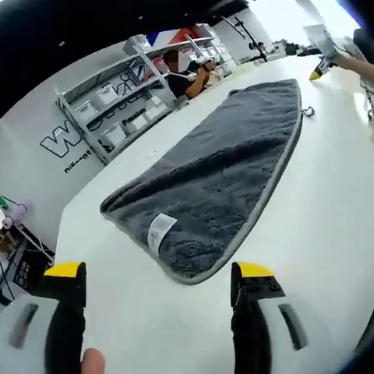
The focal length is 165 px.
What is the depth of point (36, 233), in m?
2.051
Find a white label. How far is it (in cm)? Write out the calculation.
Location: (161, 231)
Edge pixels: (149, 251), (167, 214)
Apparent size = √((167 − 149)² + (251 − 214)²) = 41 px
Real size ≈ 5.3 cm
Distance from the camera = focal length × real size / apparent size = 165 × 5.3 / 41 = 21.3 cm
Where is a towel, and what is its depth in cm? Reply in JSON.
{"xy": [220, 175], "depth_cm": 23.1}
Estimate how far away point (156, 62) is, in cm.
307.8
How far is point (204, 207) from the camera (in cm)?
20.2
